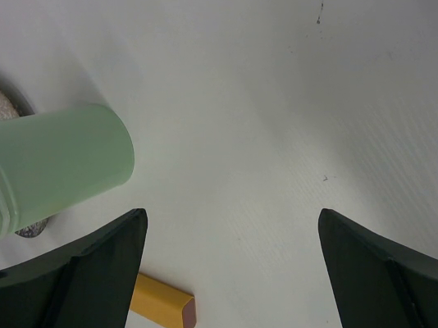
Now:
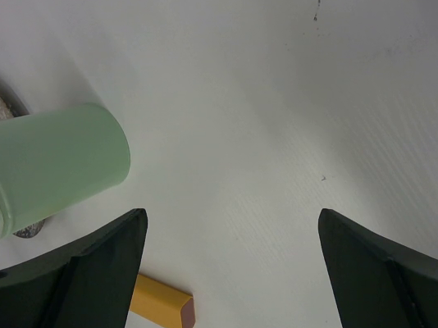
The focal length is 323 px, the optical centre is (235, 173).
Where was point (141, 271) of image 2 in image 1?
[142, 270]
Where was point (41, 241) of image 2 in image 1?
[43, 240]
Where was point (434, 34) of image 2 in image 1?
[434, 37]
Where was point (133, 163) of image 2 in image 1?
[137, 163]
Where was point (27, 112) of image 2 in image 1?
[32, 112]
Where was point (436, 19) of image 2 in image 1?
[437, 23]
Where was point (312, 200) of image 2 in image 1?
[313, 200]
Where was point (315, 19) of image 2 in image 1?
[318, 22]
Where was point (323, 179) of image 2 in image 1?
[325, 179]
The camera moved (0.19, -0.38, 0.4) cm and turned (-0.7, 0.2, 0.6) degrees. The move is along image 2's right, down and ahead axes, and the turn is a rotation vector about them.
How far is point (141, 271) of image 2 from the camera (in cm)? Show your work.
Same point in image 1: (142, 270)
Lens distortion: small
Without the rotation = (142, 270) rotated by (0.7, -0.2, -0.6) degrees = (142, 267)
Parallax in y = 267 - 271 = -4 px, too small to triangulate
Depth by eye ≈ 44.2 cm
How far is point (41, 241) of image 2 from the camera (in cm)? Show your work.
Same point in image 1: (43, 240)
Lens distortion: small
Without the rotation = (43, 240) rotated by (0.7, -0.2, -0.6) degrees = (43, 238)
Parallax in y = 238 - 241 = -3 px, too small to triangulate
Depth by eye ≈ 56.2 cm
